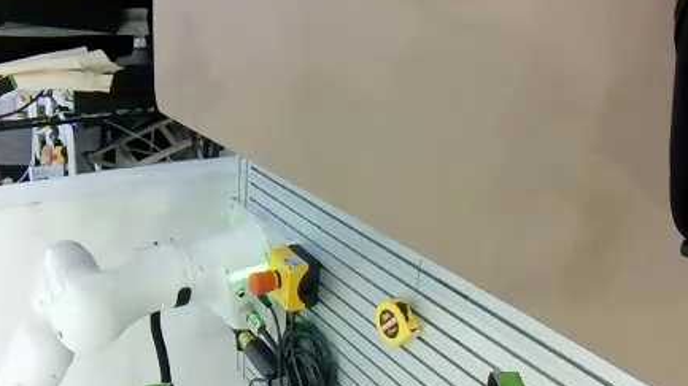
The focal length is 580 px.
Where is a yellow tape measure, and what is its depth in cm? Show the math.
Pixel: (398, 324)
Opposite edges: (386, 302), (406, 340)
Size in pixels = √((406 - 386)² + (340 - 302)²) = 43 px
True size ≈ 5.6 cm
Depth = focal length × true size / size in pixels = 580 × 5.6 / 43 = 75.5 cm
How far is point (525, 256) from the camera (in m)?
0.392
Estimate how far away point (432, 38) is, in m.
0.430
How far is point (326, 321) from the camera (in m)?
0.923
